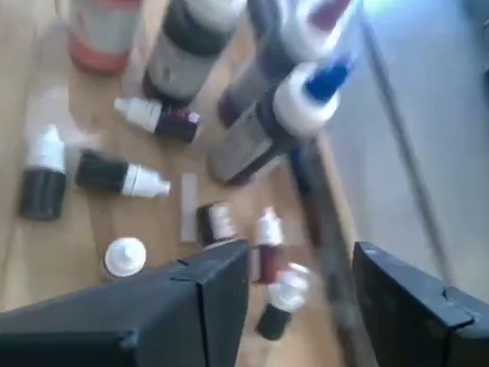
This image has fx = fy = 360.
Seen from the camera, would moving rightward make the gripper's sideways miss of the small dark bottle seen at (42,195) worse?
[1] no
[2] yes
2
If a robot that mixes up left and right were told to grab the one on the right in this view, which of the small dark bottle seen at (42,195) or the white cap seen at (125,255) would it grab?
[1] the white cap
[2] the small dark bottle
2
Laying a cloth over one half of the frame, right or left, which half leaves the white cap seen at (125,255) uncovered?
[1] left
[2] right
2
